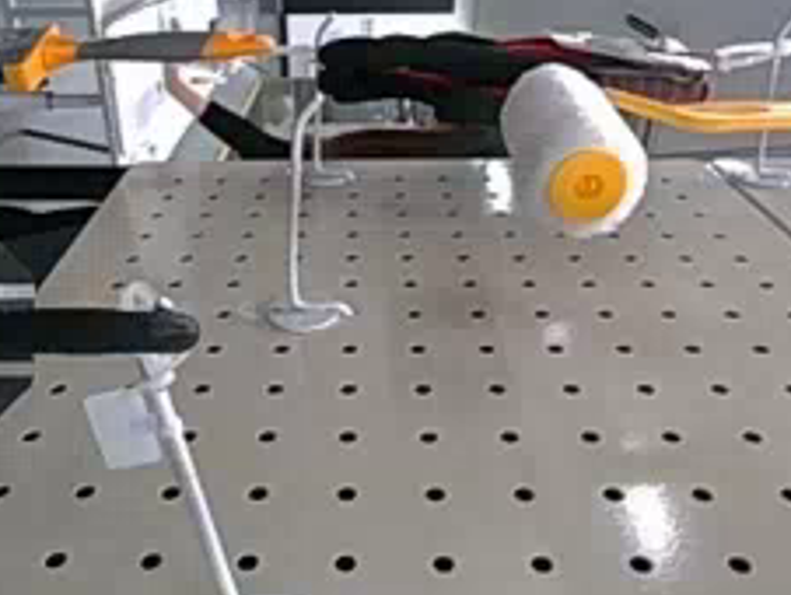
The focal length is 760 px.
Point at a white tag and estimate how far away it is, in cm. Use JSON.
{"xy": [120, 421], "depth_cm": 17.0}
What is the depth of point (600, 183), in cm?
26.1
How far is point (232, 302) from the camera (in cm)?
36.2
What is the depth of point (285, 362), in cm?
31.8
